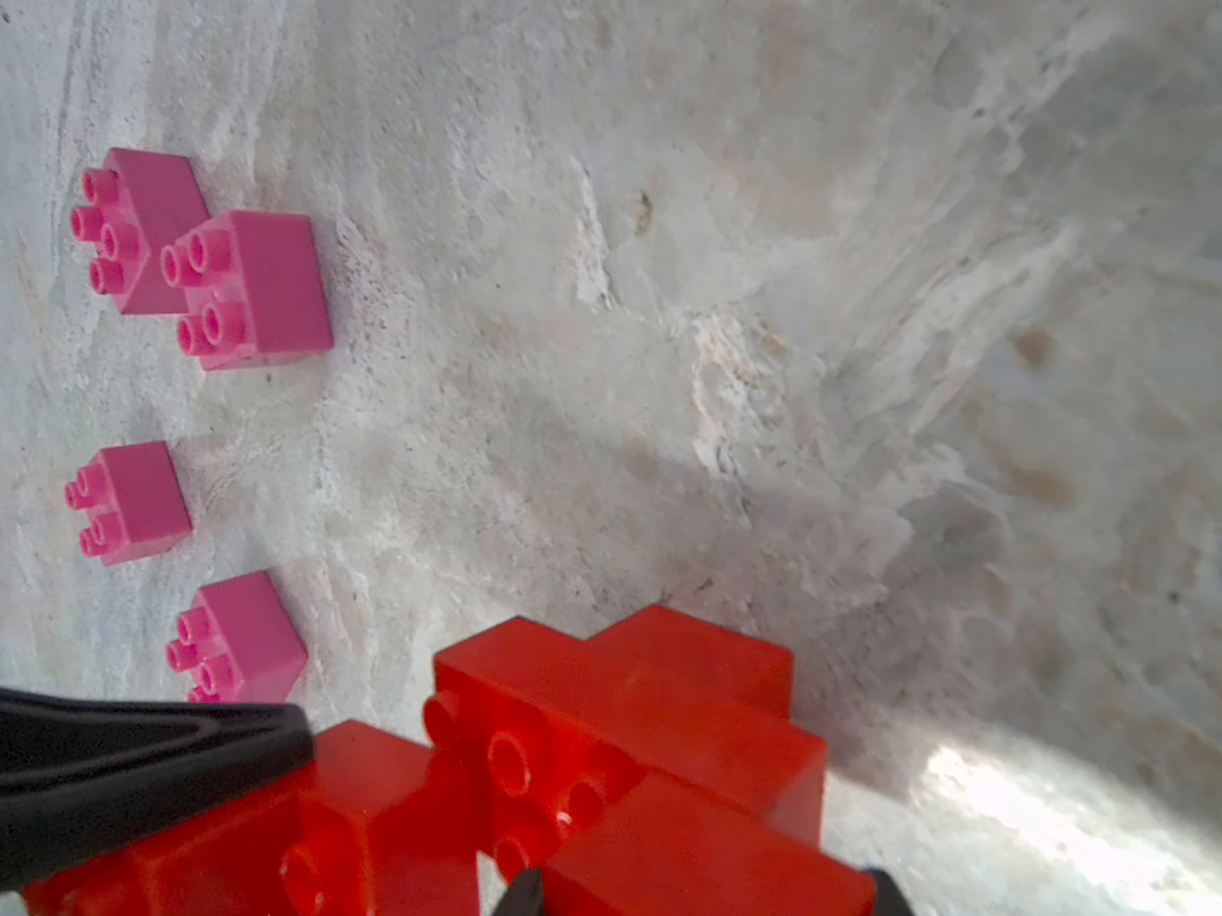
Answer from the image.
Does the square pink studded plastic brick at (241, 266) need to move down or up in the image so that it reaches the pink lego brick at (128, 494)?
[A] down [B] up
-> [A]
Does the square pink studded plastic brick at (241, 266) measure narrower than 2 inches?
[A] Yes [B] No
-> [A]
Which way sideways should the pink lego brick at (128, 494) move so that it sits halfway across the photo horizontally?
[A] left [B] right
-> [B]
